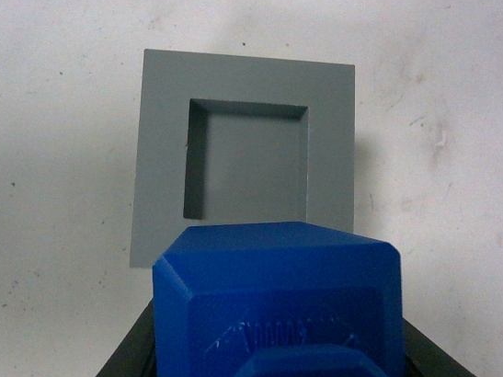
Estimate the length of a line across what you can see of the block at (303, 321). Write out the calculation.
Physical size ≈ 4.6 cm
Edges: (154, 321), (402, 321)
Size in pixels = 402 − 154 = 248 px
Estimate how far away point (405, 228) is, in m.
0.24
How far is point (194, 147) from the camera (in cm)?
15.7
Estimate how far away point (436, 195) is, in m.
0.24
